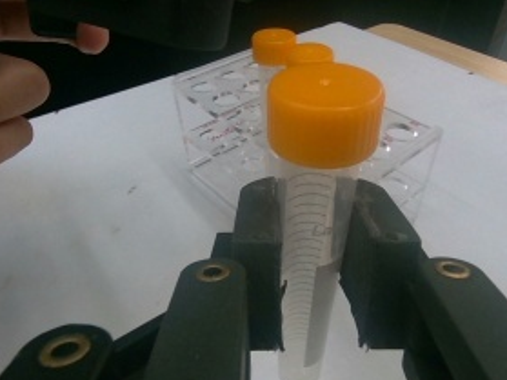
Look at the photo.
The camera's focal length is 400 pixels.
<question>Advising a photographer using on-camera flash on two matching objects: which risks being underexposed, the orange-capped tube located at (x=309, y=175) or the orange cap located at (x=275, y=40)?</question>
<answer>the orange cap</answer>
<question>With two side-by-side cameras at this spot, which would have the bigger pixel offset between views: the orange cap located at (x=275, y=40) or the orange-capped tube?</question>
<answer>the orange-capped tube</answer>
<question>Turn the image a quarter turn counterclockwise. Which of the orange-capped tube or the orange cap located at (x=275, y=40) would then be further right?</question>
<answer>the orange-capped tube</answer>
